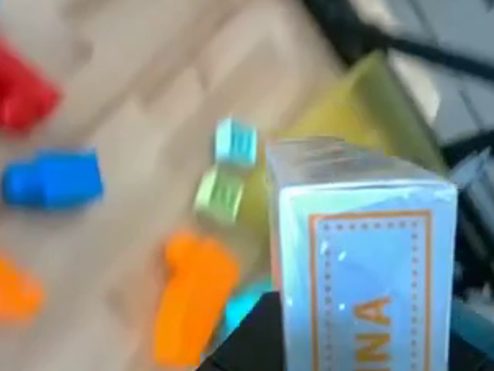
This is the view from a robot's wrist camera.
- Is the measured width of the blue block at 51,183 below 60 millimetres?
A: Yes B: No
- A: Yes
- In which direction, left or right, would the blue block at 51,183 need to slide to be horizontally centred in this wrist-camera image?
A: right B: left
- A: right
